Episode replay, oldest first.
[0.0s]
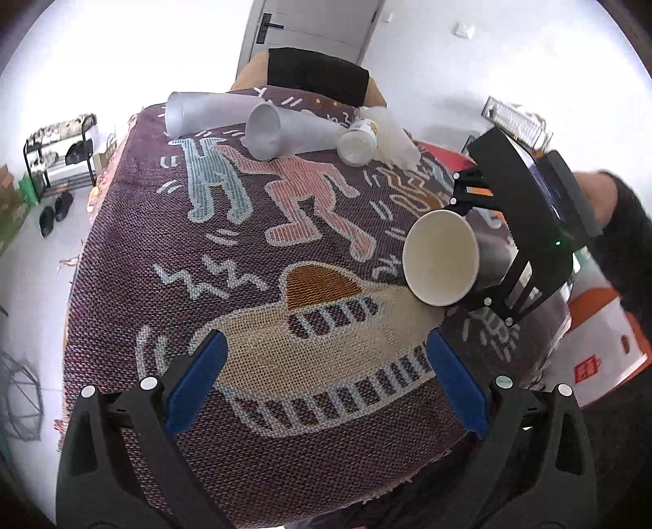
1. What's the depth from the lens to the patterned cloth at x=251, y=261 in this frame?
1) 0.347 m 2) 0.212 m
2
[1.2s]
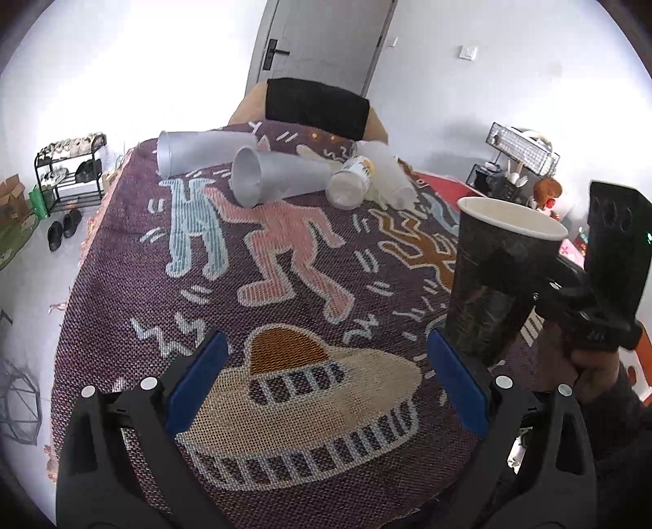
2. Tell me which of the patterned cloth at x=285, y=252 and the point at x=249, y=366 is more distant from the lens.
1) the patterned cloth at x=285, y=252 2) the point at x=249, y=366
1
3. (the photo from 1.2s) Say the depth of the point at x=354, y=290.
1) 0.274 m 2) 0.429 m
1
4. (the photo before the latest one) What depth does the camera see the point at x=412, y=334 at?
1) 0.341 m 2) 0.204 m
2
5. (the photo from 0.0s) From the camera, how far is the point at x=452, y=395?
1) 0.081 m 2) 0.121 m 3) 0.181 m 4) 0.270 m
1
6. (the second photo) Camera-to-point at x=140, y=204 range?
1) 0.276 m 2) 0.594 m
1
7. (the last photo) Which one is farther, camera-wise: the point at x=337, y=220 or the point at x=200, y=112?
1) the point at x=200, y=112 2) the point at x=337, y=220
1
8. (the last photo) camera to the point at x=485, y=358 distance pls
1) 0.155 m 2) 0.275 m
1
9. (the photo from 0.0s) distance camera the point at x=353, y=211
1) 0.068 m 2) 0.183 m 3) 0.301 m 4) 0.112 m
3
